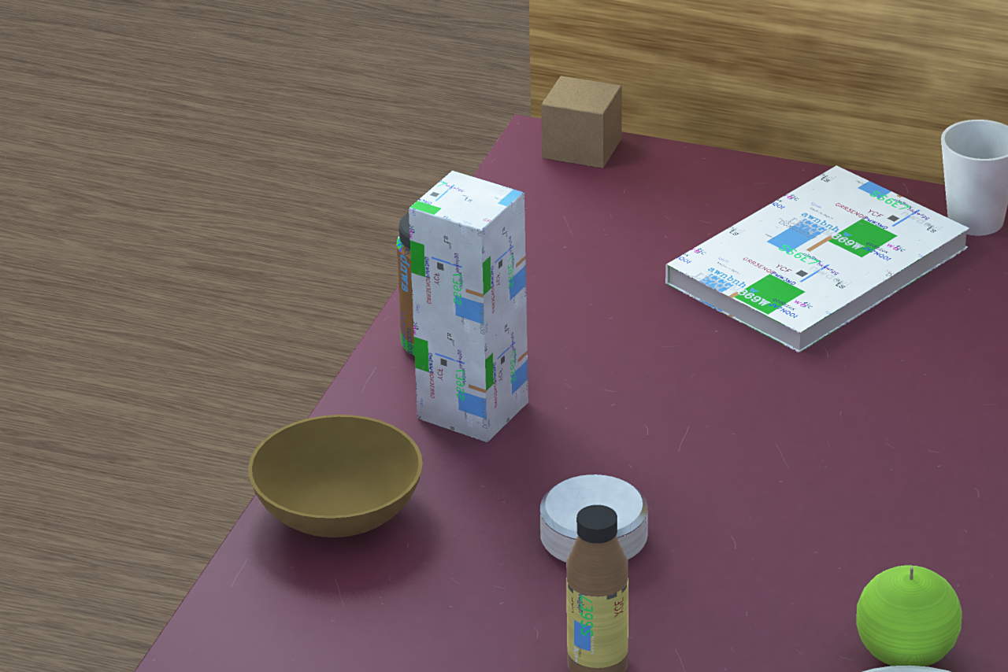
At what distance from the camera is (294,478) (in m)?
2.80

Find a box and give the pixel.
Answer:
[469, 304]

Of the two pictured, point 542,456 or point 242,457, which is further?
point 242,457

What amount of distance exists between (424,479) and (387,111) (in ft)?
6.27

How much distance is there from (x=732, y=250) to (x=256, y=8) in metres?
1.99

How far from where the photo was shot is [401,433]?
2.79m

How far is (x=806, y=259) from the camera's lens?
9.956 feet

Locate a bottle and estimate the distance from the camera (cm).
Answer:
(597, 595), 254.8 cm

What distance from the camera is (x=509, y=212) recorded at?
276.9 centimetres

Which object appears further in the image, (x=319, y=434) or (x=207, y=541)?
(x=207, y=541)

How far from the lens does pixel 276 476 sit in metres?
2.79

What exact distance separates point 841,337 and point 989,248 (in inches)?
7.84

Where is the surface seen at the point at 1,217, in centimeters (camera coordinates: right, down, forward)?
(-65.0, -15.3, 447.0)

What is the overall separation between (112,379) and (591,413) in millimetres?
1388

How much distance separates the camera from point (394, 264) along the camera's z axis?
4.36 meters

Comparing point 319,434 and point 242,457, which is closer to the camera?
point 319,434

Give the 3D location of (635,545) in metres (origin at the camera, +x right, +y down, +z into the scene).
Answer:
(0.103, 0.165, 2.711)

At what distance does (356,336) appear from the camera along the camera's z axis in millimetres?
4228

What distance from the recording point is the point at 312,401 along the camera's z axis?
4115mm
